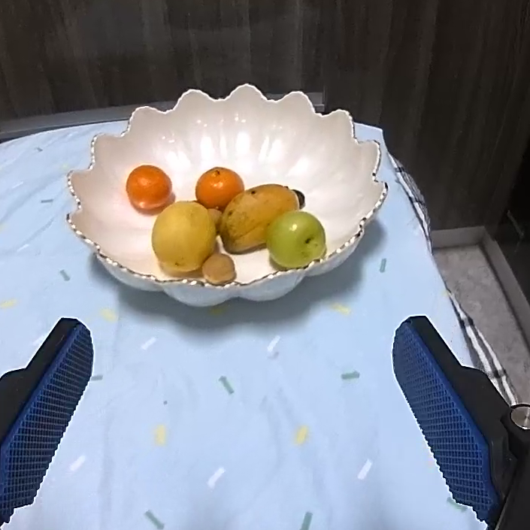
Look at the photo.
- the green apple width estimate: 4.7 cm.
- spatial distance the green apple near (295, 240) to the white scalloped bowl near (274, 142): 16.6 cm.
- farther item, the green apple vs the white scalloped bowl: The white scalloped bowl.
